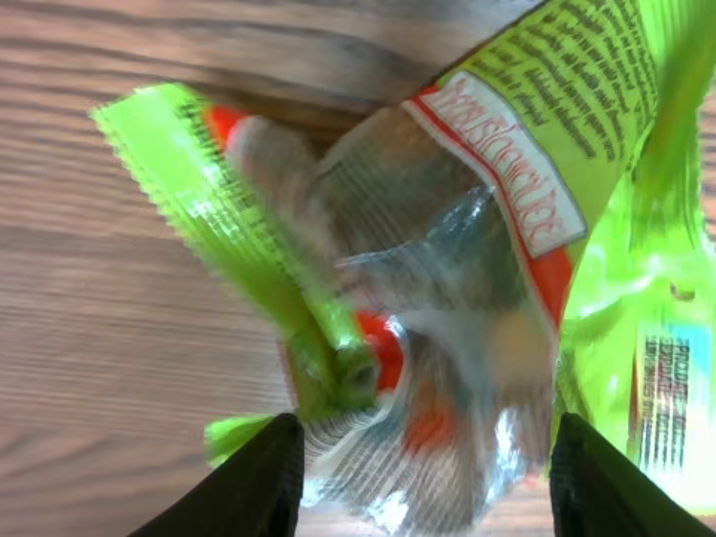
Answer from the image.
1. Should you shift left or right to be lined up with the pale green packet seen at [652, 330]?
right
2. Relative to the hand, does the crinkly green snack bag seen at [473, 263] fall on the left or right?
right
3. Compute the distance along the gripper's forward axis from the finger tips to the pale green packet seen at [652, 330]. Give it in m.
0.046
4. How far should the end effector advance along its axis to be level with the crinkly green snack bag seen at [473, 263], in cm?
2.1
